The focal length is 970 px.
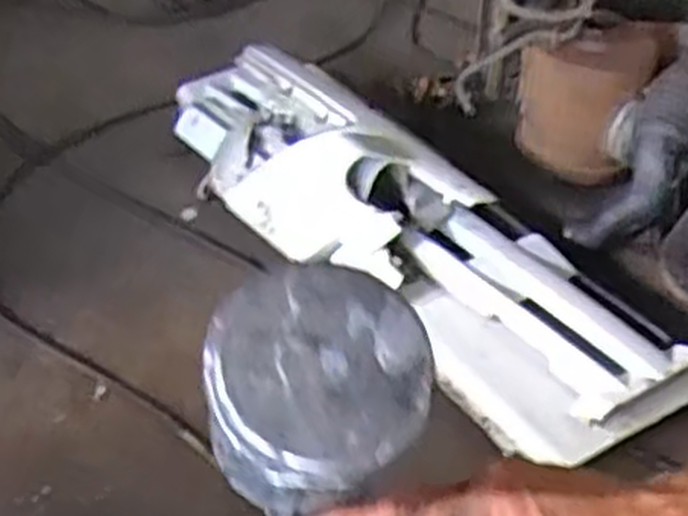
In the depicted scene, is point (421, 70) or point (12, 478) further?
point (421, 70)

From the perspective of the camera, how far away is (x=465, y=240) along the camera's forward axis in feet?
5.671

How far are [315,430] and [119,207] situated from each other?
1.628m

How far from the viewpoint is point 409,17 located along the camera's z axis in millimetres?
2693

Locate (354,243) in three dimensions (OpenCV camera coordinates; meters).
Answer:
(0.019, -0.025, 1.711)

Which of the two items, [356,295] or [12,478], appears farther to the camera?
[12,478]

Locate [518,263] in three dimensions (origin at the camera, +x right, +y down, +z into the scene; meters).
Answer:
(0.308, 0.009, 1.705)

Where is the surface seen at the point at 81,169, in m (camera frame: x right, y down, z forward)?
(-0.564, -0.191, 2.118)

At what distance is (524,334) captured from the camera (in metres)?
1.592

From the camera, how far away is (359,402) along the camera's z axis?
1.075 feet

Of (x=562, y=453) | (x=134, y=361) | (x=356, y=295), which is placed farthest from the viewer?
(x=134, y=361)

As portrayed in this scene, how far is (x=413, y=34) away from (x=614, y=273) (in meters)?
1.175

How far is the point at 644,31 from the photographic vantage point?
6.078 feet

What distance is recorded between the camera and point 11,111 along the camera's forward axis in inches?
89.54

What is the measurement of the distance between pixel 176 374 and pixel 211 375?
1293 mm

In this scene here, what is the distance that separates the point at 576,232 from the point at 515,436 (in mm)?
479

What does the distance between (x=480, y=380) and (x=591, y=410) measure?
0.621 feet

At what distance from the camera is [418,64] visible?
2283mm

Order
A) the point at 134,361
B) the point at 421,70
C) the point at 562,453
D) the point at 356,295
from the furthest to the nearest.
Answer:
the point at 421,70 > the point at 134,361 > the point at 562,453 > the point at 356,295

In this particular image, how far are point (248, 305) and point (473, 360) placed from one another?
1274 millimetres

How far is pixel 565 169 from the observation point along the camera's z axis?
205.0cm

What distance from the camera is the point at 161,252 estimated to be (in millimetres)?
1803

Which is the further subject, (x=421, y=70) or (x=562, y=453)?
(x=421, y=70)
